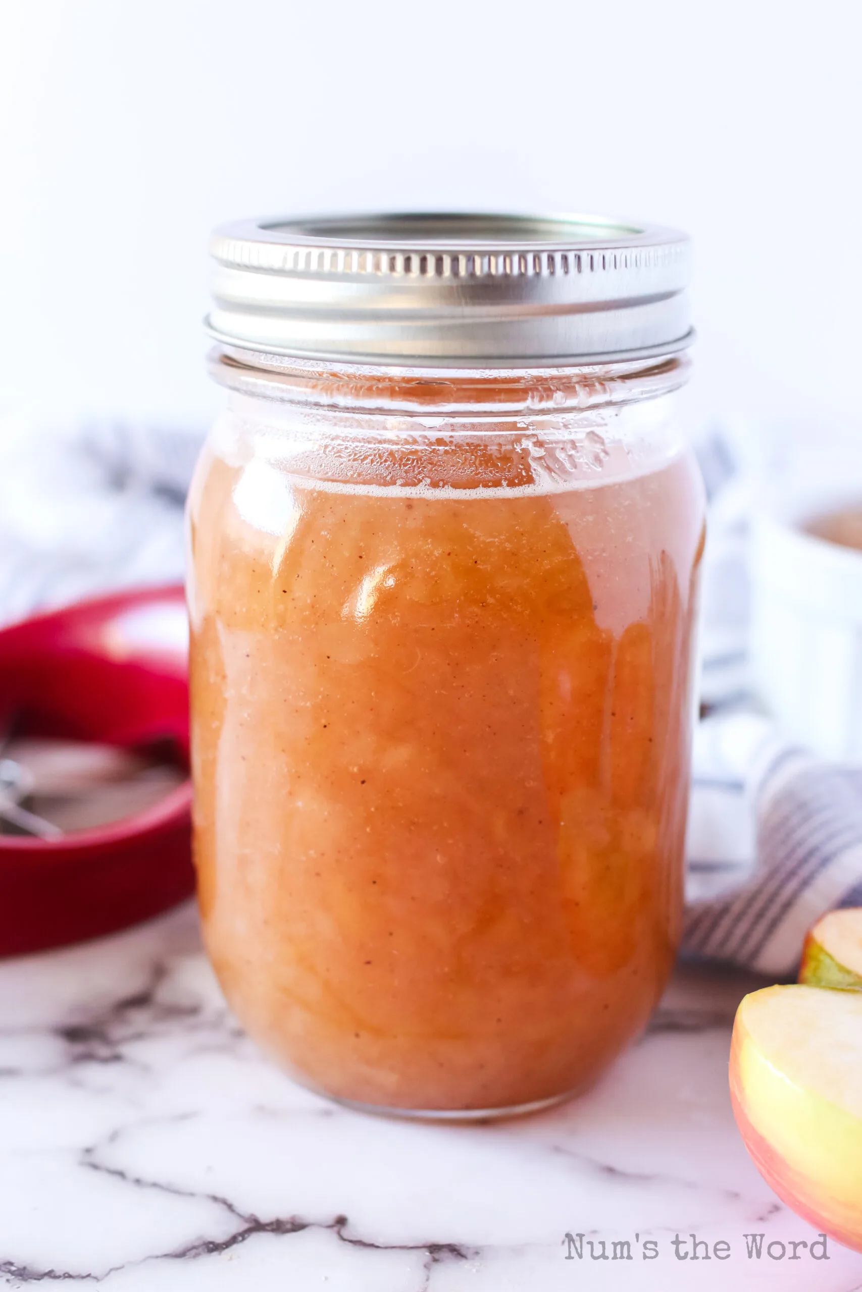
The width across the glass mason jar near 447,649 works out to 75 millimetres.
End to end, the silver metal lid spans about 68 millimetres.
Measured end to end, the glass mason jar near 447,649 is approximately 136 millimetres.
